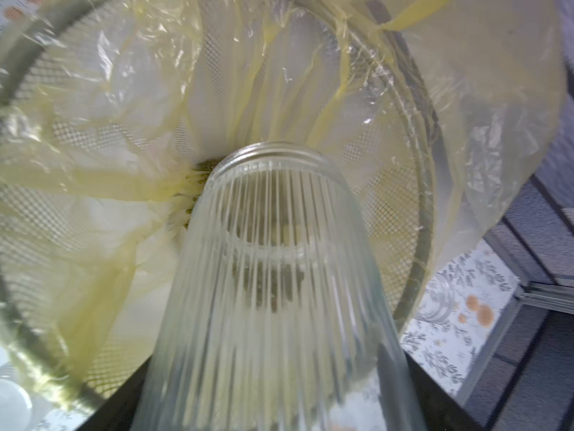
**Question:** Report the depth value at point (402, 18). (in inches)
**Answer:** around 4.3 in

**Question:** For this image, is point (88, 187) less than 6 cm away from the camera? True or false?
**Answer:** false

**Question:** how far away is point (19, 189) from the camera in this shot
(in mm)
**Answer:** around 109 mm

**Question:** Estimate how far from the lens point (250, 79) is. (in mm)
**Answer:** around 180 mm

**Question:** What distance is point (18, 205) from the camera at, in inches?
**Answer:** around 4.3 in

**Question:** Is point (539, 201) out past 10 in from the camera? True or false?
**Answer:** true

